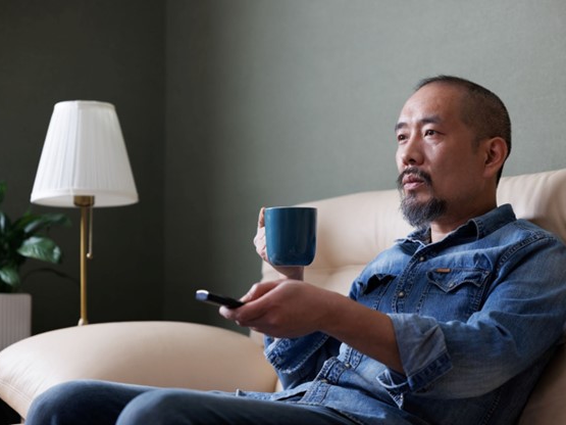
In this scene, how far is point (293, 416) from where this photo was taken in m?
1.14

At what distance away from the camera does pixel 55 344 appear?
1937 mm

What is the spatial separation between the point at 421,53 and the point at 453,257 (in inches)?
38.1

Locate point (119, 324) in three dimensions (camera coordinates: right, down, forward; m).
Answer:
(-0.39, 0.27, 2.03)

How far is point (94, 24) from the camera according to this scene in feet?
10.8

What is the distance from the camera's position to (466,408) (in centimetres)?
123

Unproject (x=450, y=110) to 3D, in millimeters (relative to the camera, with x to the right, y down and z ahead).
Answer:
(296, -180, 1495)

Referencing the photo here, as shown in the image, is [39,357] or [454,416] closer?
[454,416]

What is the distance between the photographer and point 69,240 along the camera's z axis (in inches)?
126

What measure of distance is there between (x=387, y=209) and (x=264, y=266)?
465mm

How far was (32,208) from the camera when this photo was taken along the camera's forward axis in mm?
3085

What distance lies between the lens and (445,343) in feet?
3.73

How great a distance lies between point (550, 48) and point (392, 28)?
1.91 ft

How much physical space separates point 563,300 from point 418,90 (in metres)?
0.51

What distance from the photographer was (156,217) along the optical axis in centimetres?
341

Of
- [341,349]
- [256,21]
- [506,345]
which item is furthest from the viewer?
[256,21]

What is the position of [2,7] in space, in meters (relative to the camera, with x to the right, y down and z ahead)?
(-1.02, -0.74, 3.09)

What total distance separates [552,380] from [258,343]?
93 cm

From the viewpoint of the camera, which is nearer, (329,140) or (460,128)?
(460,128)

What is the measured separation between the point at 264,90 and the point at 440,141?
1.46 meters

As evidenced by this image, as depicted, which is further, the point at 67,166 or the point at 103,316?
the point at 103,316

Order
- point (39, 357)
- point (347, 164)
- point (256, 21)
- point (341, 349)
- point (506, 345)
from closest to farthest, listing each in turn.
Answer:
point (506, 345)
point (341, 349)
point (39, 357)
point (347, 164)
point (256, 21)

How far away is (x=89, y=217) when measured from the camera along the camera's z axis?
3282 millimetres
